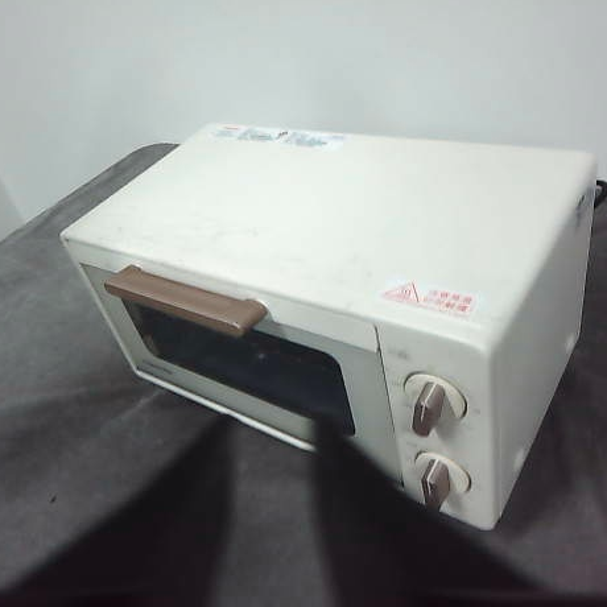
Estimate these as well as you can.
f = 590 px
What is the longest measurement of the oven located at (364, 236)? -> Measured along its longest side, the oven located at (364, 236) is about 39.3 centimeters.
Verify: width of the oven located at (364, 236) > 10 centimeters? -> Yes.
Depth of the oven located at (364, 236) from the viewer? -> The depth of the oven located at (364, 236) is 39.3 centimeters.
